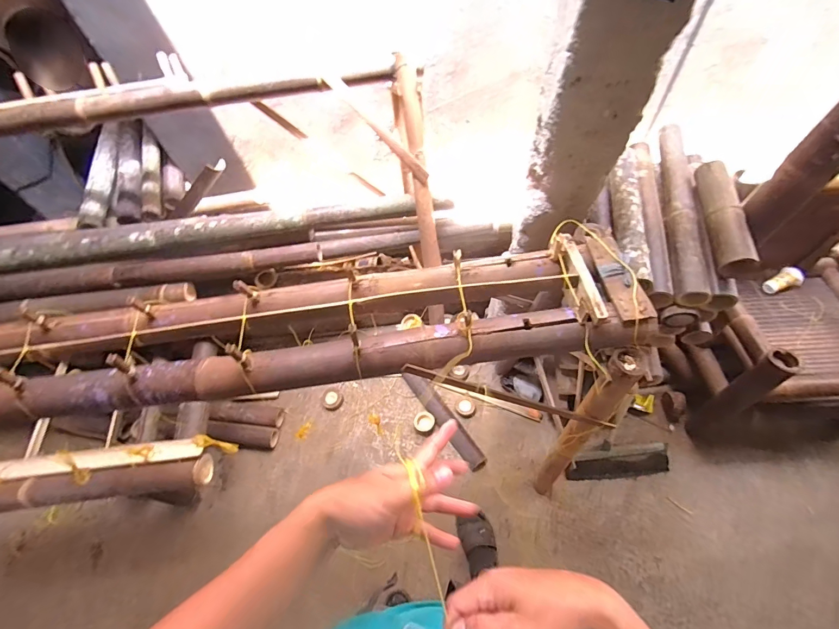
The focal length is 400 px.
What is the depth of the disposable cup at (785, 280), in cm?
140.8
